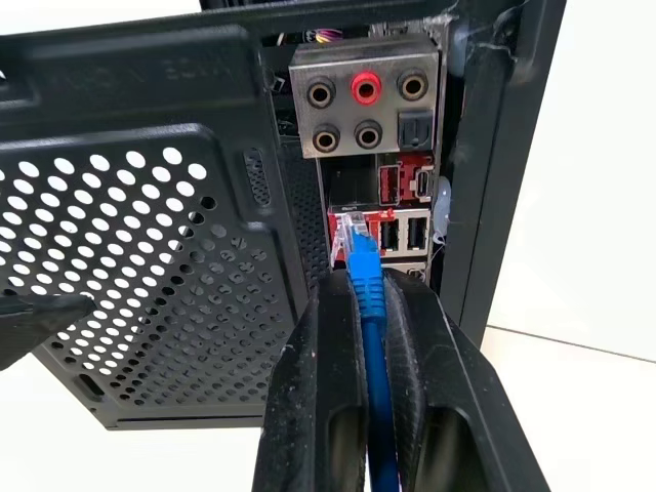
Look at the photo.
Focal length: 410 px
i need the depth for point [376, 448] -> About 6.8 cm.
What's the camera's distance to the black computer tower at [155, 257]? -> I'd say 13.7 cm.
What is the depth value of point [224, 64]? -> 9.6 cm, roughly.
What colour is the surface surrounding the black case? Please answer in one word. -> White
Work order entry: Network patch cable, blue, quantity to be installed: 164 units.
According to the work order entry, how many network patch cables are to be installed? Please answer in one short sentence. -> The work order calls for 164 units to be installed.
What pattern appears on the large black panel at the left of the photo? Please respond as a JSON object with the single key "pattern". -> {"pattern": "rows of round holes"}
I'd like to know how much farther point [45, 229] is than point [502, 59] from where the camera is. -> Point [45, 229] sits 3.4 cm further back.
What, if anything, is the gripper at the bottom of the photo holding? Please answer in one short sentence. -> The gripper is holding a blue cable with a clear plastic connector.
